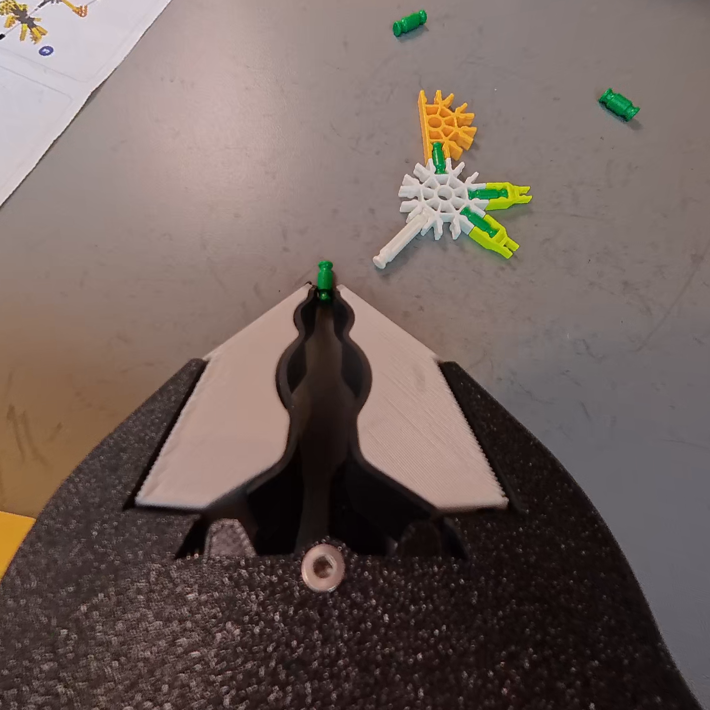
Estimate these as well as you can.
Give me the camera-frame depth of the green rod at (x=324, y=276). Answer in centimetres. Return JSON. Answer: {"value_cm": 14.9}
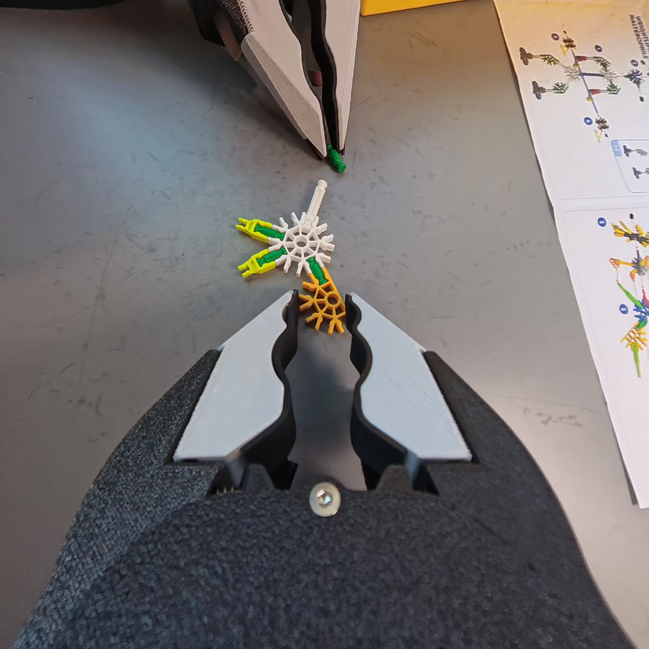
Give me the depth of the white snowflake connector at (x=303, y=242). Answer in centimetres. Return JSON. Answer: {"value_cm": 16.0}
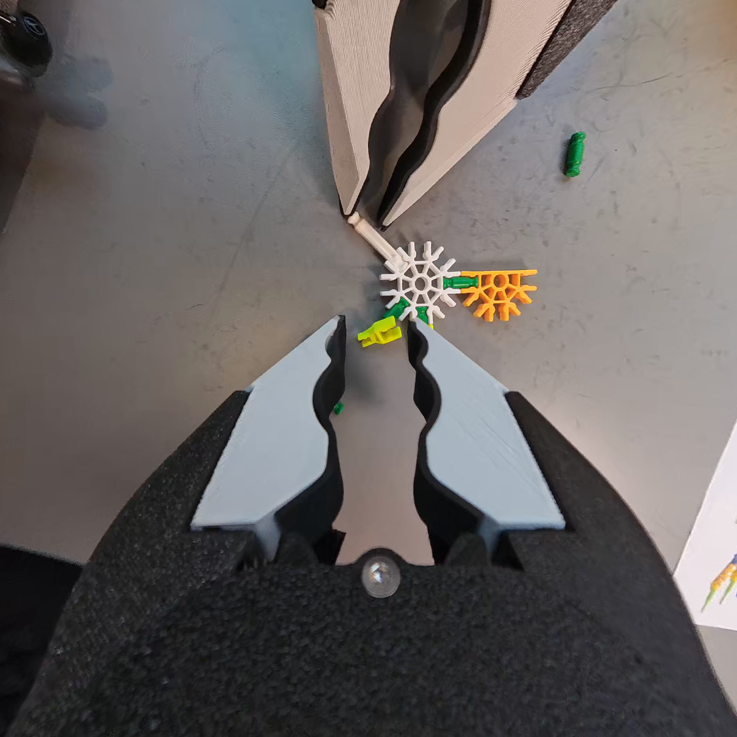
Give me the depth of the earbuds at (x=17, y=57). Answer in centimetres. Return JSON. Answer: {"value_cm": 11.1}
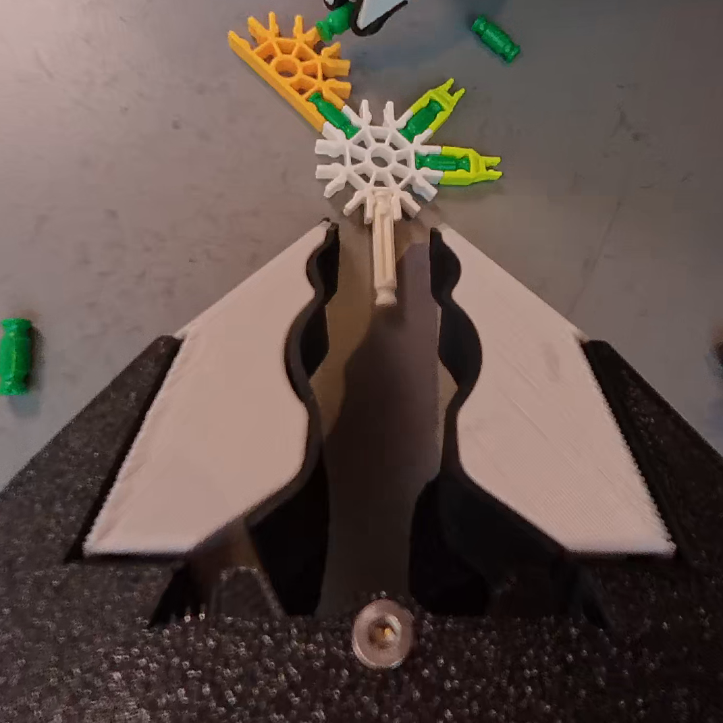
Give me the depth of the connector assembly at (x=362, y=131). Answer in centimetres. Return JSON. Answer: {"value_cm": 15.2}
